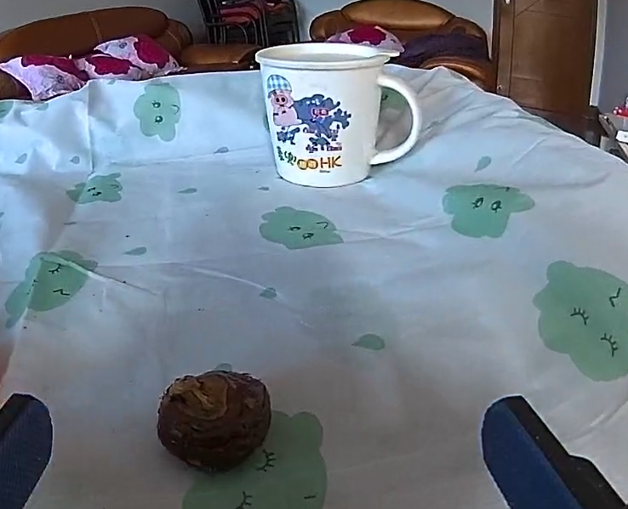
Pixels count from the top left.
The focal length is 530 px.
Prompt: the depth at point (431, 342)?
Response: 220 mm

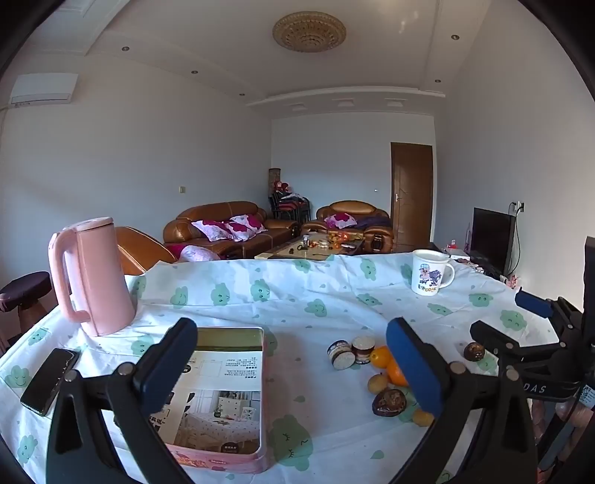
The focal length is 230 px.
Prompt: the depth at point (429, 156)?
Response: 3609 mm

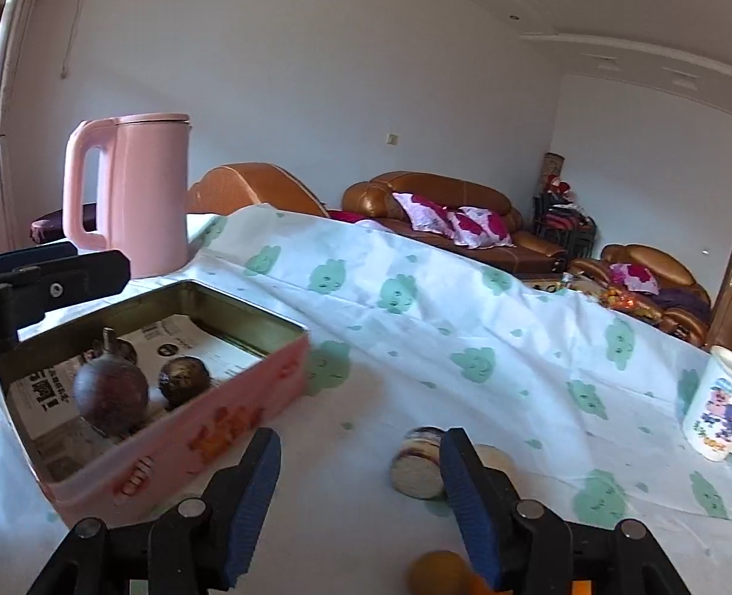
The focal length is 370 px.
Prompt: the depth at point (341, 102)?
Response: 2546 mm

